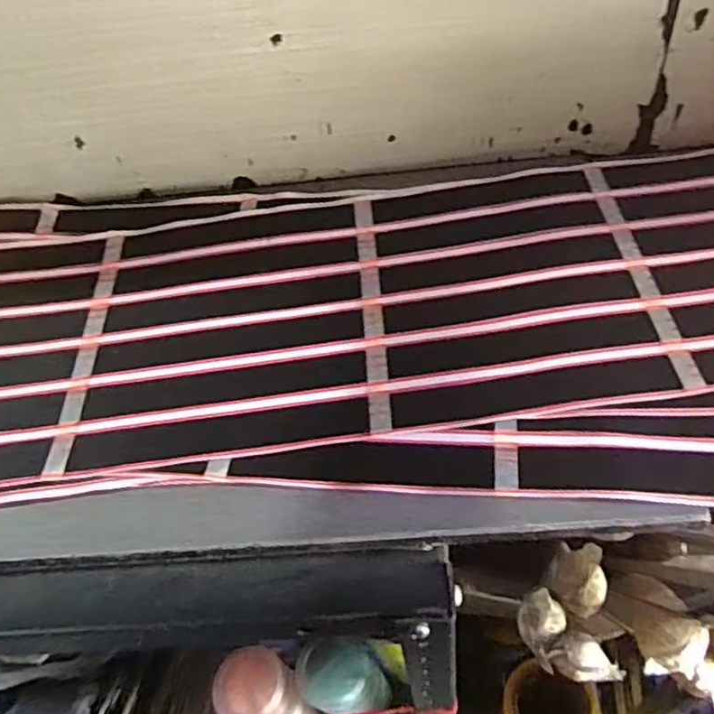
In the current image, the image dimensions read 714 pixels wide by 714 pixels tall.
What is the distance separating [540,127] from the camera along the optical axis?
0.498 metres

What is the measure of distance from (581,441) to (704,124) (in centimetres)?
30.1

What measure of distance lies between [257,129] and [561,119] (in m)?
0.237

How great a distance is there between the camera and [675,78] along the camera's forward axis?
1.519ft

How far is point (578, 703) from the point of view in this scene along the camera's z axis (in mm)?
714

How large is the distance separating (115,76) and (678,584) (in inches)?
25.72

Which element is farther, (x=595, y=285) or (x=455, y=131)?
(x=455, y=131)

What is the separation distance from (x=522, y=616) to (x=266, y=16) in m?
0.438

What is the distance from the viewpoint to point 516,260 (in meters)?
0.448

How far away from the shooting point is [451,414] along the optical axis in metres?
0.386

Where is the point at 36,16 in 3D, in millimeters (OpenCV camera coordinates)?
(-219, -233, 448)

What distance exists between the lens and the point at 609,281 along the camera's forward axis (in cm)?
42.0

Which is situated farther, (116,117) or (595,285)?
(116,117)

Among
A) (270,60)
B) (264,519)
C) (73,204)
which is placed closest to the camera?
(264,519)

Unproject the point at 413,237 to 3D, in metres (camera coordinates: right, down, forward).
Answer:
(0.042, -0.088, 0.472)

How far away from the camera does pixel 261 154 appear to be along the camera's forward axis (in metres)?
0.523

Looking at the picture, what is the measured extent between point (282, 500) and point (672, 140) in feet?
1.350

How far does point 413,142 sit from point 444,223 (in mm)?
80

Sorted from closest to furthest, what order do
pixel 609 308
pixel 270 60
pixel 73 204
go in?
pixel 609 308, pixel 270 60, pixel 73 204

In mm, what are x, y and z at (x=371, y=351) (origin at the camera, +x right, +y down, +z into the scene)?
(10, -4, 414)

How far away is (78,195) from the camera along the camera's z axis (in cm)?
54.9

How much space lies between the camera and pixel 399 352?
16.26 inches
